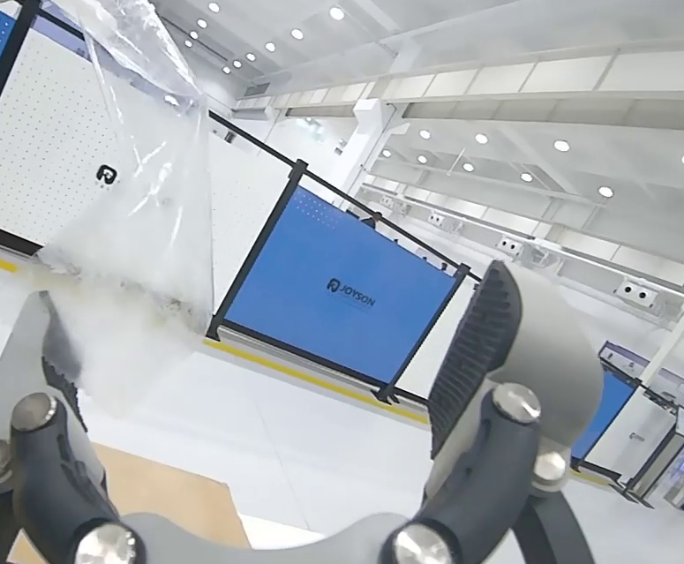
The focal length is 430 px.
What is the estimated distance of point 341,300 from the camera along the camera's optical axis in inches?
108.99

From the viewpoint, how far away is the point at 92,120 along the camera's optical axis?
6.082ft

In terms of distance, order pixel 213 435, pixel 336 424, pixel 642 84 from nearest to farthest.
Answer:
pixel 213 435 → pixel 336 424 → pixel 642 84

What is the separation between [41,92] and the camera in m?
1.727

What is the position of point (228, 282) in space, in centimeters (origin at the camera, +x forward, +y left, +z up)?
(243.4, 68.4, -3.9)

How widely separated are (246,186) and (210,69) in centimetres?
1196.9

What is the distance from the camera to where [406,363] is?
3.122 metres

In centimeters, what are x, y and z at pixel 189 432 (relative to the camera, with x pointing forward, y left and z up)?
(159.3, 58.9, -58.9)

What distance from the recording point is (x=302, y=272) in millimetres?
2593

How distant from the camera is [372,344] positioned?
2.984m

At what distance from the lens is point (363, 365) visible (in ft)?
9.873

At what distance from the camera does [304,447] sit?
197.6cm

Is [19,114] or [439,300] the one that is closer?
[19,114]

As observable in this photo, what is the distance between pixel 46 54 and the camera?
1681 mm

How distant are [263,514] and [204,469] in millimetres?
243

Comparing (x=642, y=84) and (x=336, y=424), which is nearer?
(x=336, y=424)

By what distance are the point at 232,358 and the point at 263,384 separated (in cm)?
24.4

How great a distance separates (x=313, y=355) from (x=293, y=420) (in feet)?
2.317

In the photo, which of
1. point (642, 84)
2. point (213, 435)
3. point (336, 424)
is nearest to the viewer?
point (213, 435)

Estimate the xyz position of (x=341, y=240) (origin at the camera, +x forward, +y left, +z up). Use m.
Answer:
(2.620, 0.033, 0.212)

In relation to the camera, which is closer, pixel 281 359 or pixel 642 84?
pixel 281 359

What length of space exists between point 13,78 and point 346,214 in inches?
72.15

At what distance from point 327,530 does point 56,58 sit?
226.6 cm
